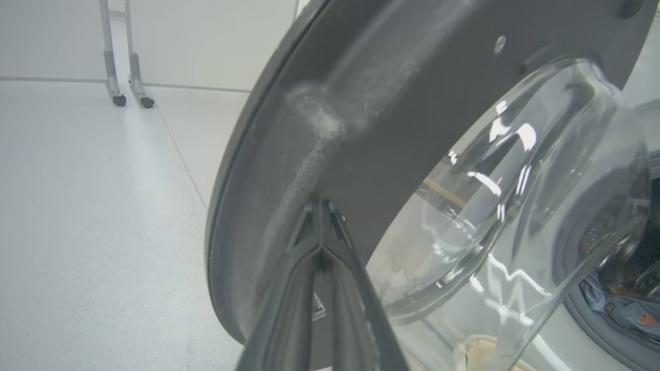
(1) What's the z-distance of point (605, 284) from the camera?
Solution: Around 39.8cm.
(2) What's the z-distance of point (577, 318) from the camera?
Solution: Around 37.2cm.
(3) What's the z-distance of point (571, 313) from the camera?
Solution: Around 38.2cm.
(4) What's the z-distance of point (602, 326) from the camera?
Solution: Around 36.5cm.
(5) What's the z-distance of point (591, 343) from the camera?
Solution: Around 36.0cm.
